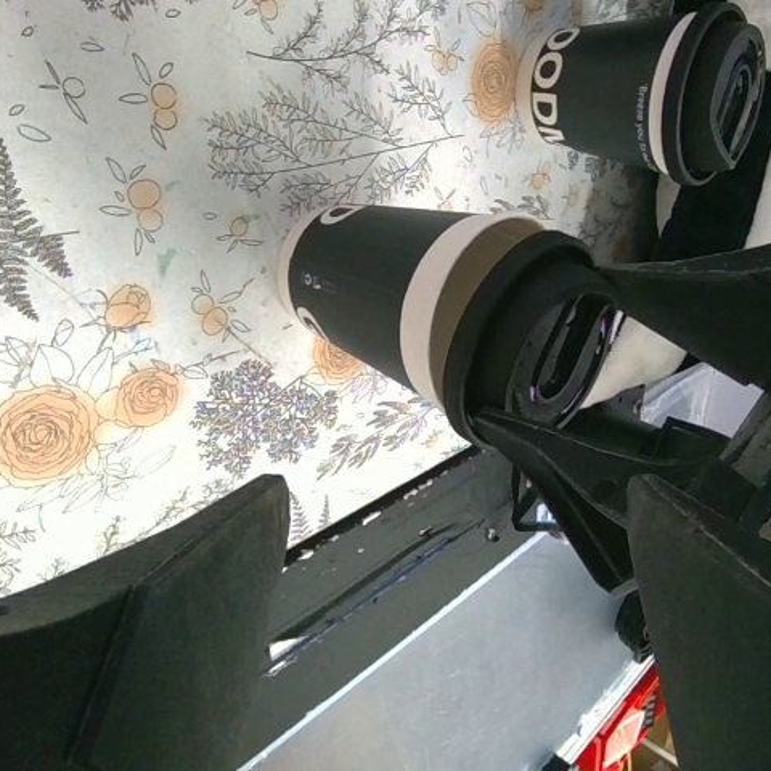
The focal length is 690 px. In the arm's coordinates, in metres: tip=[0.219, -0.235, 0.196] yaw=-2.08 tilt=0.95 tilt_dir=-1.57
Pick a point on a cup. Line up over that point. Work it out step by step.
Cup: at (635, 89)
Going straight down, the gripper lands at: (78, 298)
Error right in the image: about 0.253 m
Error up in the image: about 0.064 m
Image right, in the arm's axes = (cos(yaw), sin(yaw)) = (cos(-2.08), sin(-2.08)) = (-0.487, -0.873)
Image up, in the arm's axes = (-sin(yaw), cos(yaw)) = (0.873, -0.487)
Move = error right * image right + error up * image up = 0.253 * (-0.487, -0.873) + 0.064 * (0.873, -0.487) = (-0.067, -0.252) m
Target = tip + move = (0.219, -0.235) + (-0.067, -0.252) = (0.152, -0.487) m
Distance to move = sqrt((-0.067)^2 + (-0.252)^2) = 0.261 m
Lined up before the move (within 0.02 m)? 0.261 >= 0.02, so no
